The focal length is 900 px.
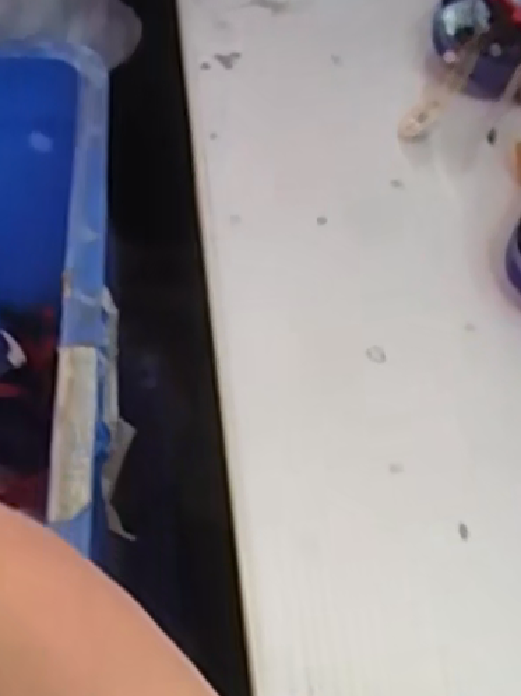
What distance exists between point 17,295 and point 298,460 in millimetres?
405

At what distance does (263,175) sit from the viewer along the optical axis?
1.641ft

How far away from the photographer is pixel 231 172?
20.36 inches

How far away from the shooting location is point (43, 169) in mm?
658

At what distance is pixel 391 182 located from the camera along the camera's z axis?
0.504 meters

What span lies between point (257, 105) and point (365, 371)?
0.706 feet

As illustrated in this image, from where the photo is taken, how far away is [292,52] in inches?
23.22

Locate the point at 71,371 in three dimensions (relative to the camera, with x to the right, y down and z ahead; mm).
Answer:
(-90, 12, 432)

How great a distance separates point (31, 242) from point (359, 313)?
35.1 cm

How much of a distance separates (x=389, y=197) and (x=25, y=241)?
0.324 m

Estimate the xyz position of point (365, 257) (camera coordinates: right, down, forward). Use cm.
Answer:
(5.4, -4.6, 46.5)

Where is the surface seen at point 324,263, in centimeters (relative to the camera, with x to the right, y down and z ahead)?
(3.3, -4.2, 46.2)

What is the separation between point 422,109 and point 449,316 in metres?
0.156

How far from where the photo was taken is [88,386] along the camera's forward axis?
16.89 inches

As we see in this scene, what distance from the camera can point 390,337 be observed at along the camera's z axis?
1.407ft

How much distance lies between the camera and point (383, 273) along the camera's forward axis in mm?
455

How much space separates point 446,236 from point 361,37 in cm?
20.6

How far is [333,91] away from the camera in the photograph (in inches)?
21.92
